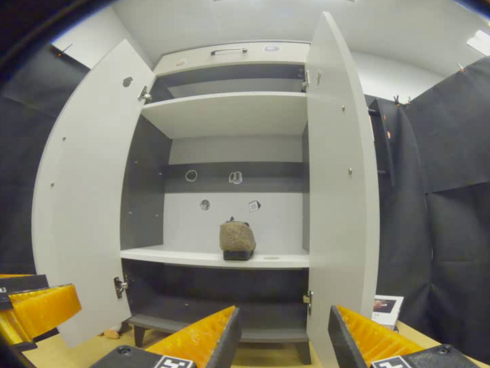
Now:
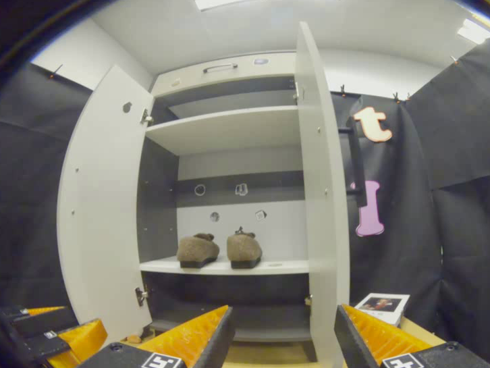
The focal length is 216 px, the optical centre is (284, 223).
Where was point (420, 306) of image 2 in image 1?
[410, 310]
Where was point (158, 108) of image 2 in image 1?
[158, 87]
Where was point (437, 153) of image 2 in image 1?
[434, 157]
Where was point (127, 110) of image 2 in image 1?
[127, 84]
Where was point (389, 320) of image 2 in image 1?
[384, 321]
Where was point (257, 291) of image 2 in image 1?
[245, 286]
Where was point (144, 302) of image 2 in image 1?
[123, 293]
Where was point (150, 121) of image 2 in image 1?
[148, 98]
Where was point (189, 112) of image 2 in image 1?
[189, 93]
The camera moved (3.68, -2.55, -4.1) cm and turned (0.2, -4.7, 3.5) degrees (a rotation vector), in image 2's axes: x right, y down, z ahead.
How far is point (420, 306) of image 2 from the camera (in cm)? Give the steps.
Match in image 1: (410, 310)
Lens distortion: too large to triangulate
Estimated depth: about 91.5 cm
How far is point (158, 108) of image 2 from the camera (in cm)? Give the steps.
Match in image 1: (158, 87)
Lens distortion: too large to triangulate
Estimated depth: about 55.8 cm
